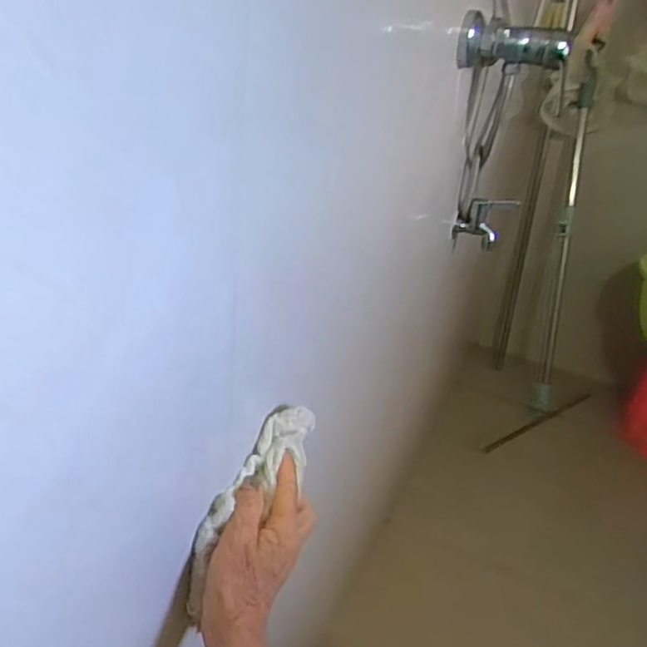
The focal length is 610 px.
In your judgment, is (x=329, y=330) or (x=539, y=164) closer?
(x=329, y=330)

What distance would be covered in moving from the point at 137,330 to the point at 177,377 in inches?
5.08

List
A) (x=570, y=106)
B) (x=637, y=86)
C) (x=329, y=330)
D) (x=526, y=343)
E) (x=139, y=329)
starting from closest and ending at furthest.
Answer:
(x=139, y=329)
(x=329, y=330)
(x=637, y=86)
(x=570, y=106)
(x=526, y=343)

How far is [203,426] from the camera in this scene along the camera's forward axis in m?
1.134

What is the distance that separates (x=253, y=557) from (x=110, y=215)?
2.491 feet

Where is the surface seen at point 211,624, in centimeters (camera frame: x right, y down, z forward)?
(-7.3, 19.8, 40.2)

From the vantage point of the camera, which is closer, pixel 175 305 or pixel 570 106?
pixel 175 305

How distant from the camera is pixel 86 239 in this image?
0.979m

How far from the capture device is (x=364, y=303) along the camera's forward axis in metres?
1.134

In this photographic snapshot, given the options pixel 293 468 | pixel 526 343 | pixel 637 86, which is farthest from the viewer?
pixel 526 343

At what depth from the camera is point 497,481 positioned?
54.10 inches

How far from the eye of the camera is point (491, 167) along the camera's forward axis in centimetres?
172.9

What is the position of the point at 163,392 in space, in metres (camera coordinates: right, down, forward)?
(-0.280, 0.120, 1.074)

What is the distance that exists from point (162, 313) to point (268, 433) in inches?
25.74

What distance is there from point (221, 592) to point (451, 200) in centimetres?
75.0

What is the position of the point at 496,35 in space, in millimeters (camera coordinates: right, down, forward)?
(205, -340, 724)

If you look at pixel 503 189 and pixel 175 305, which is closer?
pixel 175 305

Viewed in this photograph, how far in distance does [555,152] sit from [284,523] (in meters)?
1.349

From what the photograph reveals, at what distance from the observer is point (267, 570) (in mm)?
416

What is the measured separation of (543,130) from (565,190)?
7.31 inches

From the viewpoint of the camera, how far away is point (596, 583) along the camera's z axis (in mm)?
1089

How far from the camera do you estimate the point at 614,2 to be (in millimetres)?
1391

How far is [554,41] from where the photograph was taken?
76.7 cm
